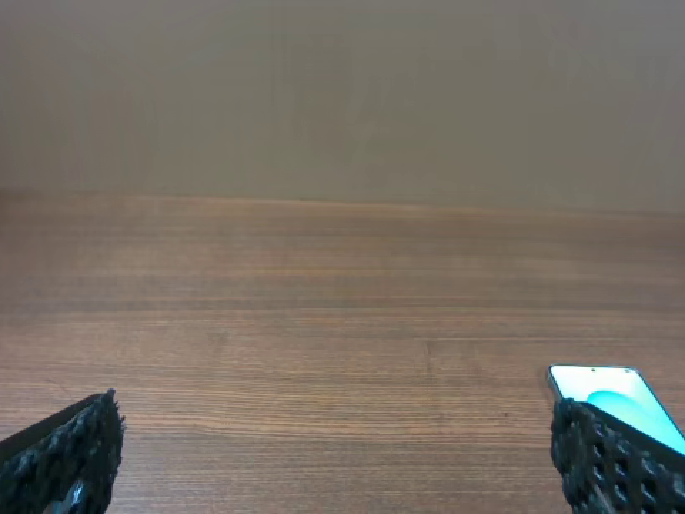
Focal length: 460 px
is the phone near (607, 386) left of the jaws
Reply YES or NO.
NO
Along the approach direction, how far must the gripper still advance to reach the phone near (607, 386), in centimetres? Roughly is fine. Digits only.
19
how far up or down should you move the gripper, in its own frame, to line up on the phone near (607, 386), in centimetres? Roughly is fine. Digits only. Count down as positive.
16
